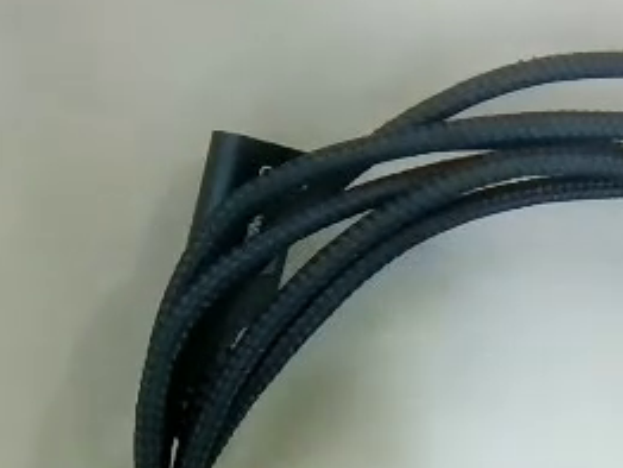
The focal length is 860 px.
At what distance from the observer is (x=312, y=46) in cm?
15.5

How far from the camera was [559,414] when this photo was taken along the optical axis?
17.0 centimetres

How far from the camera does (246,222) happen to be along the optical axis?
13.5 centimetres

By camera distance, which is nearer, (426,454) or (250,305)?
(250,305)

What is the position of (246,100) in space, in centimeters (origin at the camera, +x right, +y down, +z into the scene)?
(-1.2, -2.4, 15.6)

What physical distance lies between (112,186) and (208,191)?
0.026m

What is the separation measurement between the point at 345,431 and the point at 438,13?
82 mm

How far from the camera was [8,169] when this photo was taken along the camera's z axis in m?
0.154

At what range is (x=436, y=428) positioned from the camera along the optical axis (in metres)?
0.168

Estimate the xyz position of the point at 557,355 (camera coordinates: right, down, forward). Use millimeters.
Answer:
(50, 23, 168)

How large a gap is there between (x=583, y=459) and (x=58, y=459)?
109mm

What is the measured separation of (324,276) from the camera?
0.436 feet

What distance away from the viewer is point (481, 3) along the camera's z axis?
157 millimetres

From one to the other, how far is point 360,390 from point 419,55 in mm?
65

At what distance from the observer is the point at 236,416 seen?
0.136 metres

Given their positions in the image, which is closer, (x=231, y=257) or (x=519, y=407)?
(x=231, y=257)

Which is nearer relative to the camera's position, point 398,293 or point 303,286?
point 303,286

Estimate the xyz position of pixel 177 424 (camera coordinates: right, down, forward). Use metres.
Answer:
(-0.022, 0.031, 0.137)

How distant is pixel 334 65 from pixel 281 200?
0.115 feet

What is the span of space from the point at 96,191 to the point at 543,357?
0.093 m

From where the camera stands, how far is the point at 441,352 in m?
0.166
